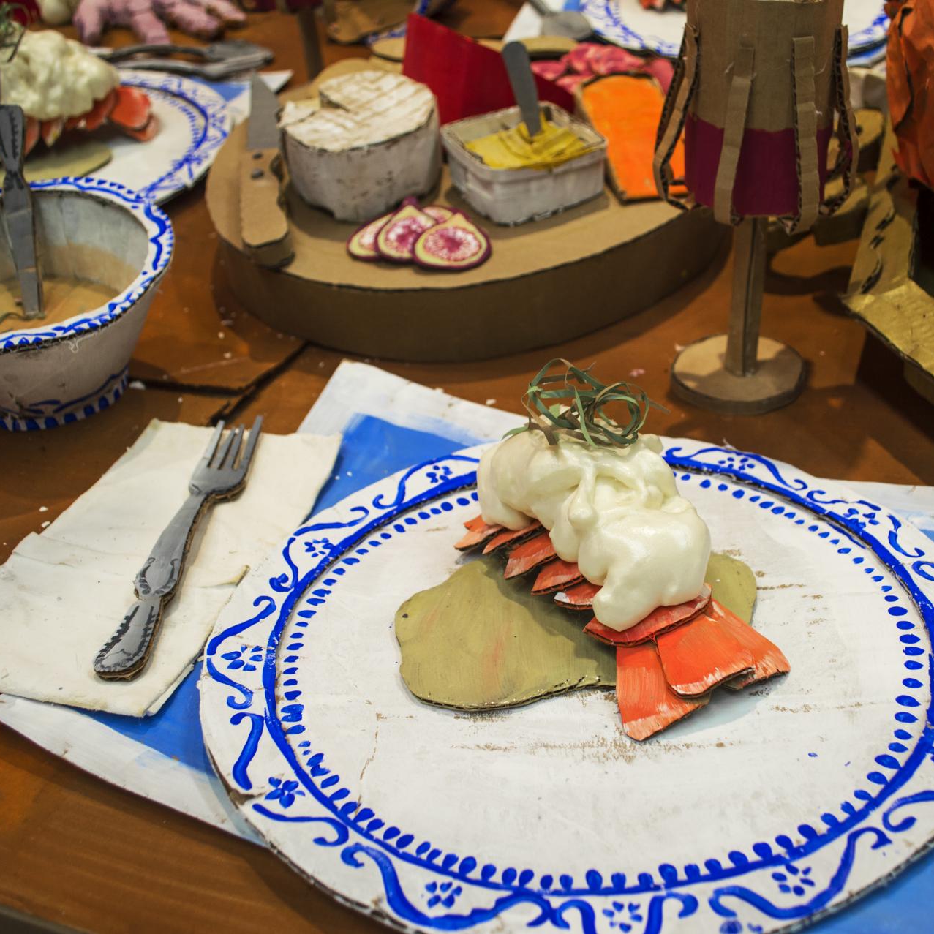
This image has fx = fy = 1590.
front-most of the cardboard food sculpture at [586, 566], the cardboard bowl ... The cardboard food sculpture.
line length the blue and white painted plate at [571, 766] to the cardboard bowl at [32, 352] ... 32.3 centimetres.
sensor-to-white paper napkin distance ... 68.1 centimetres.
